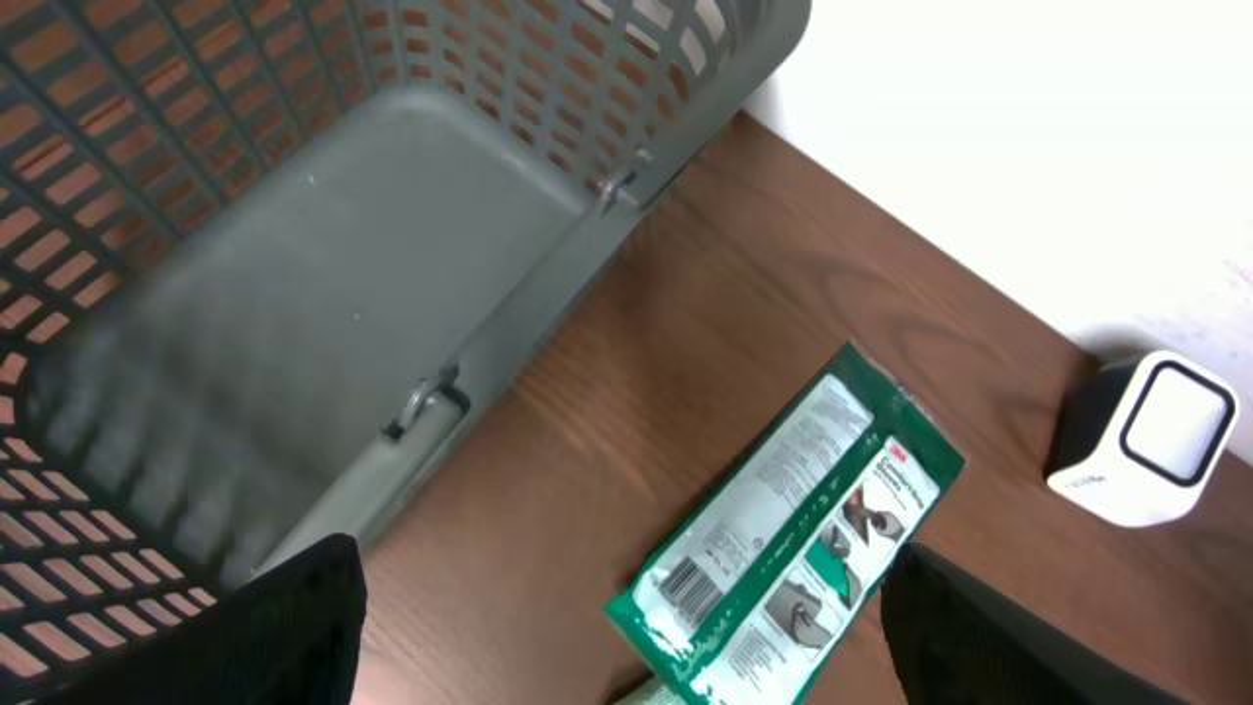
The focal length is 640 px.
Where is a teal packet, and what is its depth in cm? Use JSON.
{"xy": [741, 604], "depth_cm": 42.7}
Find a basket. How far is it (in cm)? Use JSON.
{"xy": [398, 159], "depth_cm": 50.3}
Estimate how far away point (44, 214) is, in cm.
35.6
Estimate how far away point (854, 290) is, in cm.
56.1
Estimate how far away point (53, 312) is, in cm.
39.7
